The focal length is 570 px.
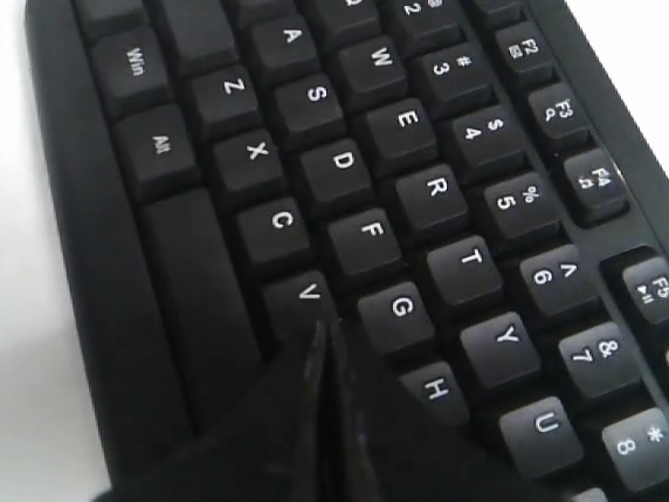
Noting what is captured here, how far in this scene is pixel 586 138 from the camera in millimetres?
149

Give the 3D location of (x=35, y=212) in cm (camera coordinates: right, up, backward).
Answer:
(-8.0, 1.0, -15.4)

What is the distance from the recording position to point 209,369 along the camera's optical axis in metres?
0.13

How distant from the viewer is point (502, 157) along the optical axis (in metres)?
0.14

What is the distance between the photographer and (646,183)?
14.7 centimetres

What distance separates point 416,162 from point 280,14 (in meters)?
0.06

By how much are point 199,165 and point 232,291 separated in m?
0.03

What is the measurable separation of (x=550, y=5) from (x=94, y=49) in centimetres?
12.5

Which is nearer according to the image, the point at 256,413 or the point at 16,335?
the point at 256,413

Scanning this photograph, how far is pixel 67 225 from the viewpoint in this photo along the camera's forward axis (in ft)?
0.47

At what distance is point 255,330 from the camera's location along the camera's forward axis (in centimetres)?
13.3

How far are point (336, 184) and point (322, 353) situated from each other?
0.05 meters

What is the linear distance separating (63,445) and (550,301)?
12.0 centimetres

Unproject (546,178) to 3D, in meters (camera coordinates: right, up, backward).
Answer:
(0.053, 0.018, -0.146)

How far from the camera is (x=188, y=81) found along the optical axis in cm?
14.9

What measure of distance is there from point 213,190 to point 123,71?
41 millimetres

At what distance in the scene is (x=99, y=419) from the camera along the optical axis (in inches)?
5.23

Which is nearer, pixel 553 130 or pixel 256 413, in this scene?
pixel 256 413

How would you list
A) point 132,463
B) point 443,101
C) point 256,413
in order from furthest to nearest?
1. point 443,101
2. point 132,463
3. point 256,413

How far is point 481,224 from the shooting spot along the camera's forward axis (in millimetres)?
141

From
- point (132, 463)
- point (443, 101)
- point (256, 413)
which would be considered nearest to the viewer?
point (256, 413)

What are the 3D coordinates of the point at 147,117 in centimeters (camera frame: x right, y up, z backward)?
(-4.8, 3.4, -14.6)
